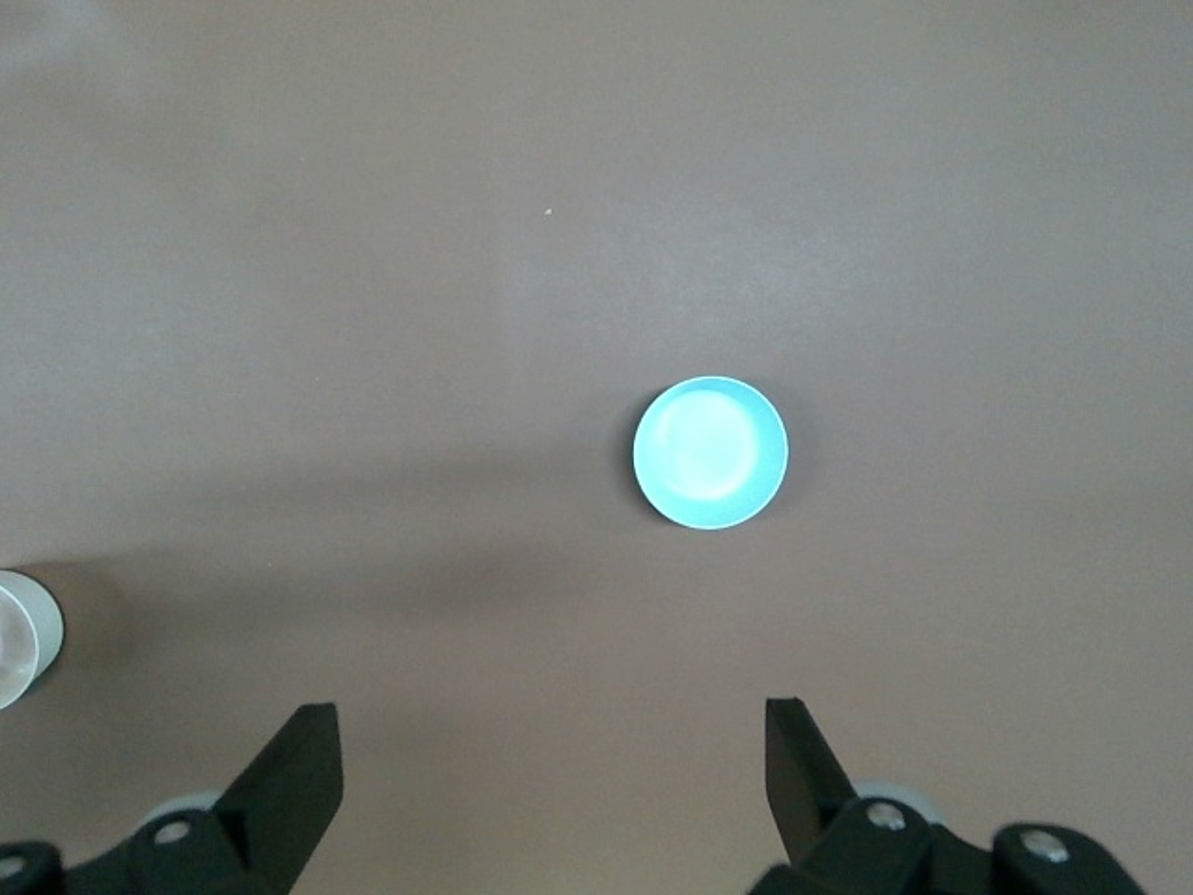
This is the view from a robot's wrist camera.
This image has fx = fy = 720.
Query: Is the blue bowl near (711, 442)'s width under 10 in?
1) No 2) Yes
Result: 2
